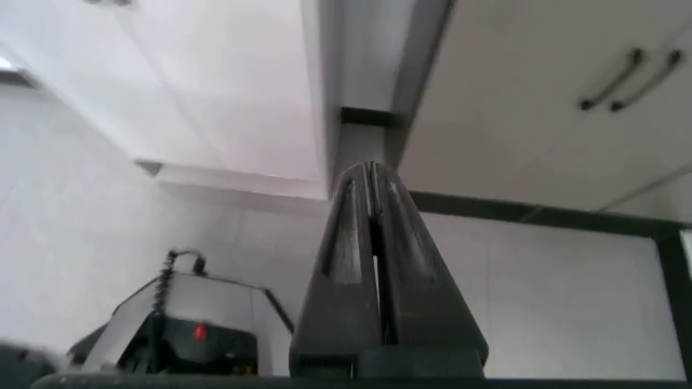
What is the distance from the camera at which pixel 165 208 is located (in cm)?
105.9

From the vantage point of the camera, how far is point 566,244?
1.13 meters

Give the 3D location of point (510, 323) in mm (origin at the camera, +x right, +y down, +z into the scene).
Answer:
(509, 404, 1073)

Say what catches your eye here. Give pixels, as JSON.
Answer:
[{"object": "dark cabinet", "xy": [541, 109]}, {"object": "white cabinet", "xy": [217, 76]}]

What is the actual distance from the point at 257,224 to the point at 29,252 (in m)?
0.64

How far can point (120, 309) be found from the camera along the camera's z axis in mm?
825

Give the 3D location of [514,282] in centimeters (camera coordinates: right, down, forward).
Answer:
(52.9, 28.3, 109.6)

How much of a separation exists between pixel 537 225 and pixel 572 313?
0.949 ft

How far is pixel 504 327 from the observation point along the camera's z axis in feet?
3.50

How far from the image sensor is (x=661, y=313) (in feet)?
3.59

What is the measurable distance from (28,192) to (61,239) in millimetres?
176

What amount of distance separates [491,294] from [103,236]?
1.17 meters

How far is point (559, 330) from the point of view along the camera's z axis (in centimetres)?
107.7

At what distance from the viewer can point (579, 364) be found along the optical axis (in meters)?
1.06

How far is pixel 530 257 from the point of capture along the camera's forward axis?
1.11 m
